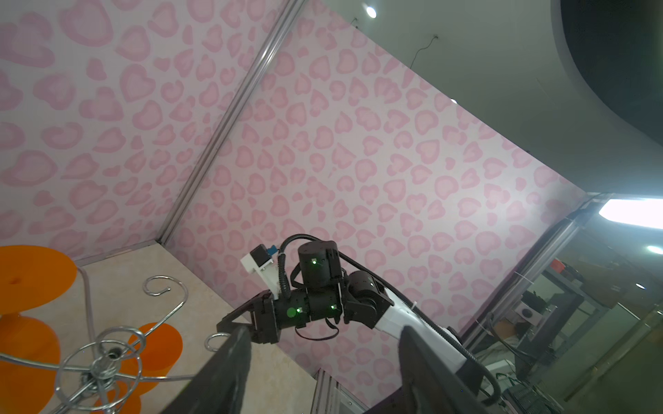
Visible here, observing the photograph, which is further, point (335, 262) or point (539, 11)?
point (539, 11)

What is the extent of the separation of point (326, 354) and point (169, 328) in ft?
1.87

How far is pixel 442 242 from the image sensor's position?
0.74 meters

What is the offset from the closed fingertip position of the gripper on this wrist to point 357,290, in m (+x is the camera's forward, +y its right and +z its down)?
(0.294, 0.059, 0.080)

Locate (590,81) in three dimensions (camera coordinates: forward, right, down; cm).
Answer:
(170.4, 197.2, -86.0)

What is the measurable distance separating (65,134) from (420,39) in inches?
106.18

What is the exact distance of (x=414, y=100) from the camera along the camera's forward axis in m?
0.72

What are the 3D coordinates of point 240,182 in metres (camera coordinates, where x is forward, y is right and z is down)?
(0.818, -0.290, -0.081)

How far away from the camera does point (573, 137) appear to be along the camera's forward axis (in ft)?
6.88

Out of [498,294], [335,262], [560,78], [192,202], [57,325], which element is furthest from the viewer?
[560,78]

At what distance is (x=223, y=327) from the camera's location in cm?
38.5

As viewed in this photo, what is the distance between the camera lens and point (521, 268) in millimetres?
694

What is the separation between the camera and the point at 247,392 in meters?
0.60

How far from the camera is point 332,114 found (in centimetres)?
75.7

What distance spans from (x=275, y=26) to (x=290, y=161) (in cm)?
38.9

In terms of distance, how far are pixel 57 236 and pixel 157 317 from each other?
11.12 inches

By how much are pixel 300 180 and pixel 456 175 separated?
1.640ft

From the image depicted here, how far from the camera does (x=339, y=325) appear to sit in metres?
0.81

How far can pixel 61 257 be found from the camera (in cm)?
23.8

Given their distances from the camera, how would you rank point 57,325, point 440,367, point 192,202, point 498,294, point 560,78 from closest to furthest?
point 440,367, point 57,325, point 498,294, point 192,202, point 560,78

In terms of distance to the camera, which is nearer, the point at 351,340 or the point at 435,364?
the point at 435,364

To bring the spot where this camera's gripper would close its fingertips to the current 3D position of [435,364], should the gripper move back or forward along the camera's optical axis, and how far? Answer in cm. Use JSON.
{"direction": "back", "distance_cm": 2.4}

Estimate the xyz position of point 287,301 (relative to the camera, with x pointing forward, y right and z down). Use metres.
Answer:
(0.394, -0.059, 0.150)

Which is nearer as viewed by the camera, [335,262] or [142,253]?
[335,262]

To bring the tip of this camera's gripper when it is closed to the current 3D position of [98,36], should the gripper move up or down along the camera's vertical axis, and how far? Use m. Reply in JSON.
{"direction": "up", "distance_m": 0.323}

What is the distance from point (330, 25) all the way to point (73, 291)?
95.2 cm

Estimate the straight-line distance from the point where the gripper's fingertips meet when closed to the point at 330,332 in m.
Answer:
0.81
